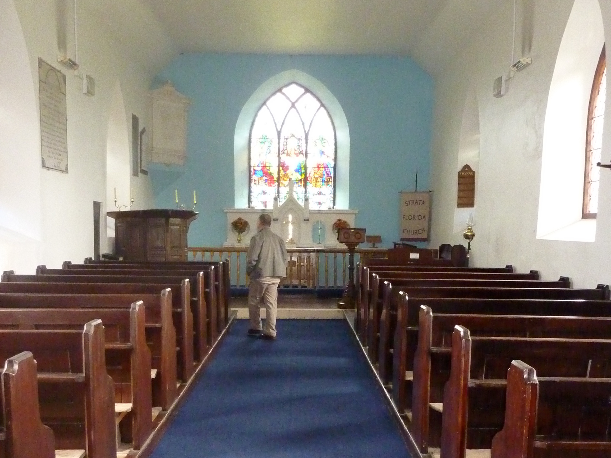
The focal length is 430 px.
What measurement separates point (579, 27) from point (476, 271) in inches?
101

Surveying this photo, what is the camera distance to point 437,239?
8.08 meters

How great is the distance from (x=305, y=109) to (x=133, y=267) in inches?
238

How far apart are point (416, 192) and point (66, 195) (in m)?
6.27

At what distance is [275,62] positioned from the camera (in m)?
8.83

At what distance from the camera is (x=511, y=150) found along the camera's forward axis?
5140mm

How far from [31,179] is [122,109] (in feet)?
10.3

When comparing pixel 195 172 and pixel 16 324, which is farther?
pixel 195 172

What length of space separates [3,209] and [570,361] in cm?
488

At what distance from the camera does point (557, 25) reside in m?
4.20

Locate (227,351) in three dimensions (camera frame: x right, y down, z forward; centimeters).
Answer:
(-82, 129, 450)

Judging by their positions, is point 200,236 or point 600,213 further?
point 200,236

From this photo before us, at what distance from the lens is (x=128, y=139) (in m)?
7.18

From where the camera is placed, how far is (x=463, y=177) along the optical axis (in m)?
6.86

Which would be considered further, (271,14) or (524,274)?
(271,14)

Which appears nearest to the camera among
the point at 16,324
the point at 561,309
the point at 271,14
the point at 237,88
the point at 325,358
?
the point at 16,324

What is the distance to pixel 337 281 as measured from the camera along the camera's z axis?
8.46 metres

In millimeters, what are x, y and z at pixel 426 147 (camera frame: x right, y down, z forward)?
(2548, -1722, 8983)

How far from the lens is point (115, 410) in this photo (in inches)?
90.3

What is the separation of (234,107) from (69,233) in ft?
15.8

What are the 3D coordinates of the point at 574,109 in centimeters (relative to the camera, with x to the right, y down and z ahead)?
(274, -122, 432)

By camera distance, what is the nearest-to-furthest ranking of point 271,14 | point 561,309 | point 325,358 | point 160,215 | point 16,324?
point 16,324, point 561,309, point 325,358, point 160,215, point 271,14

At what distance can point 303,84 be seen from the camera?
366 inches
